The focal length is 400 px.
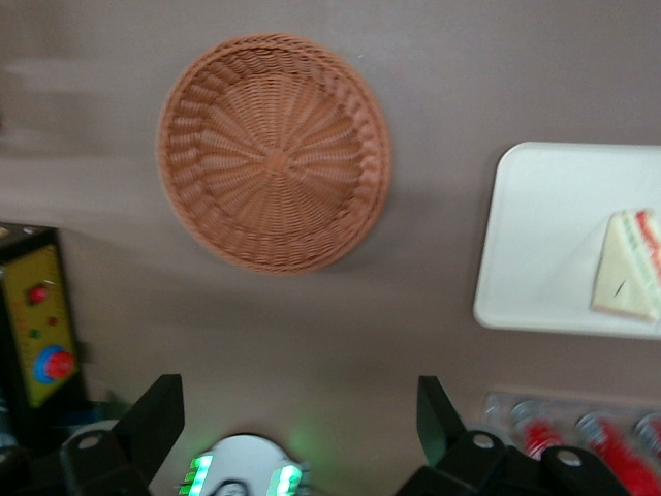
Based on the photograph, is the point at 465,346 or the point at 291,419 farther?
the point at 291,419

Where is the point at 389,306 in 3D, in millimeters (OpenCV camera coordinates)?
(86, 80, 608)

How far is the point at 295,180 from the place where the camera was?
1.769ft

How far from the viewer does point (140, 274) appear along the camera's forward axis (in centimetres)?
62.7

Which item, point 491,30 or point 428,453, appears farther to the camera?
point 491,30

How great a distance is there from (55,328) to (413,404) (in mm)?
585

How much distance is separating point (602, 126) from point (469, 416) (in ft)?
1.563

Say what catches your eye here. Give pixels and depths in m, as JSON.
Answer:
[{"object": "yellow panel", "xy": [42, 321], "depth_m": 0.594}, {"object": "tray", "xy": [536, 238], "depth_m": 0.551}]

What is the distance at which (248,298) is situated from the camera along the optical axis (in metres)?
0.625

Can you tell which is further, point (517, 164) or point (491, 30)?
point (517, 164)

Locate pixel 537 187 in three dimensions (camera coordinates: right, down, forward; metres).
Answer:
(0.270, -0.087, 0.527)

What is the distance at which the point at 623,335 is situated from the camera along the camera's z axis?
1.936 ft

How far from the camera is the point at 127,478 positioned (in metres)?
0.085

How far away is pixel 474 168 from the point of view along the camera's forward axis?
0.528m

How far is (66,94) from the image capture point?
0.541m

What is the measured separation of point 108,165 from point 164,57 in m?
0.174

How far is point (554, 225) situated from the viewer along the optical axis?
0.543 metres

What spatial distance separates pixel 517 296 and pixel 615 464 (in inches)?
11.24
